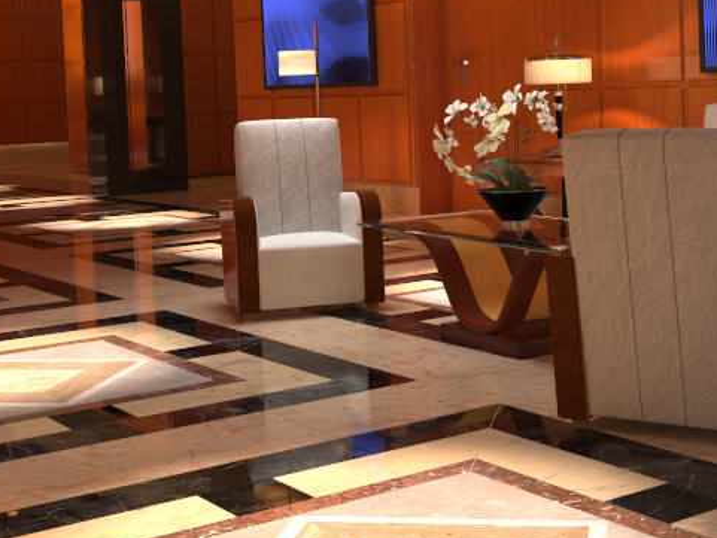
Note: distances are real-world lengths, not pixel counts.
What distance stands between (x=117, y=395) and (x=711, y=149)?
248 centimetres

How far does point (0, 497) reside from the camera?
3.88 meters

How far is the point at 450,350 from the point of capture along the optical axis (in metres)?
5.59

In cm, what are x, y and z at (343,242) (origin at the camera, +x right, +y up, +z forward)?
(-7, 14, 660)

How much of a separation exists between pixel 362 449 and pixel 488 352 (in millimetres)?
1471

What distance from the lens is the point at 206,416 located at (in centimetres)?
469

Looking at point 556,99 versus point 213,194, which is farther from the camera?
point 213,194

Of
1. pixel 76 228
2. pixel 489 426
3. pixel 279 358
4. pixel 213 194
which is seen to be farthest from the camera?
pixel 213 194

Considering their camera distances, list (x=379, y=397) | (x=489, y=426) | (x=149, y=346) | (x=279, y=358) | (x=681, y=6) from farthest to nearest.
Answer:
(x=681, y=6) > (x=149, y=346) > (x=279, y=358) > (x=379, y=397) > (x=489, y=426)

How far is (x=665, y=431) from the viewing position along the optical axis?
4.18 meters

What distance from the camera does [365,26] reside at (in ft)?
38.0

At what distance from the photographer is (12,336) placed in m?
6.44

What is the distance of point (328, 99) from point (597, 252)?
8506 millimetres

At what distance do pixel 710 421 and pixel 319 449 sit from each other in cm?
120

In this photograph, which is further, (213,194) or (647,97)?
(213,194)

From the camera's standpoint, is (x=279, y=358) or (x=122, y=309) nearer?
(x=279, y=358)

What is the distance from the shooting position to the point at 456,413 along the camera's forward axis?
14.9ft

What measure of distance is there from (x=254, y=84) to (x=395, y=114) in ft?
8.50

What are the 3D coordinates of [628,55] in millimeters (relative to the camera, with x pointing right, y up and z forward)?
(1861, 1466, 8941)

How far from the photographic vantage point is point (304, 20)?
1246 centimetres

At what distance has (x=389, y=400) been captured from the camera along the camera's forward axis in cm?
479

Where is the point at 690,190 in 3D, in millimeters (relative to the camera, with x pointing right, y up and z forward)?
(968, 228, 3794)

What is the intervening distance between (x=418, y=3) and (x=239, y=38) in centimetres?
312
